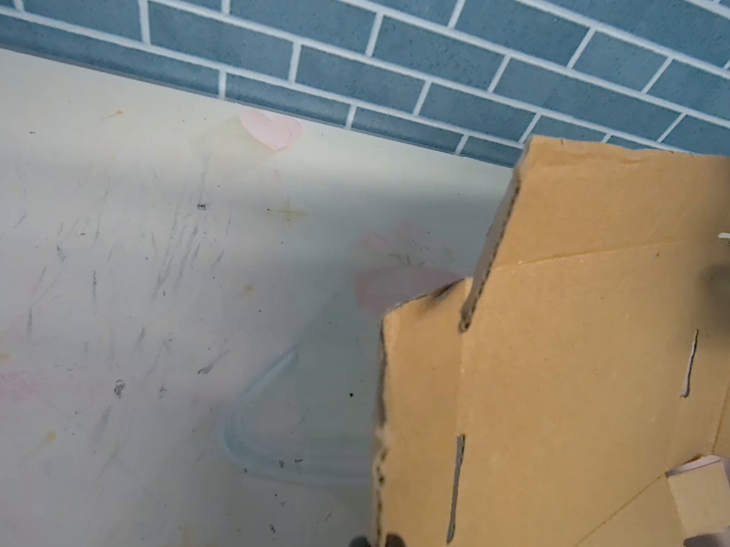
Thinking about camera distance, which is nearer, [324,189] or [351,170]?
[324,189]

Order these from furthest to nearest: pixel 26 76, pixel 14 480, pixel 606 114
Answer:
pixel 606 114
pixel 26 76
pixel 14 480

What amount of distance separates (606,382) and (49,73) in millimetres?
434

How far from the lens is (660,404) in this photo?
23.8 cm

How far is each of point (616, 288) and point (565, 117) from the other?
35.5cm

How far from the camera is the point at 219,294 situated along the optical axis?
0.933 feet

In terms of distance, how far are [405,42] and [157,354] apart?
32.6 cm

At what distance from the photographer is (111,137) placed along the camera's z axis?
0.34 m

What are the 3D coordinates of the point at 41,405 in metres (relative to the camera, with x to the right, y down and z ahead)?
(-0.159, 0.061, 0.219)

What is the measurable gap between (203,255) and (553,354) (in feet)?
0.74

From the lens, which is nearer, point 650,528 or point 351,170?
point 650,528

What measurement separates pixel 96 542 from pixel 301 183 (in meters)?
0.26

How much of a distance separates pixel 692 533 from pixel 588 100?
0.38 meters

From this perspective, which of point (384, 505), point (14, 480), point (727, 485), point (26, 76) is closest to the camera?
point (384, 505)

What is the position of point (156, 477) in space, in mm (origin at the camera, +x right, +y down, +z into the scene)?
(-101, 93, 213)

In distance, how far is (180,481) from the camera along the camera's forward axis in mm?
214

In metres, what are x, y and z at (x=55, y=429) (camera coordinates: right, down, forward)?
(-0.149, 0.070, 0.214)

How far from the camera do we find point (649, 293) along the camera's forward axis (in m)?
0.20

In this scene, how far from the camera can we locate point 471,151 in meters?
0.51

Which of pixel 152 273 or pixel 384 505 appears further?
pixel 152 273

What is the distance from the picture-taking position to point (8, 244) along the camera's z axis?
0.27m

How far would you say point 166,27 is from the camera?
0.40m

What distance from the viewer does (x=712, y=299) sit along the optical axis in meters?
0.24
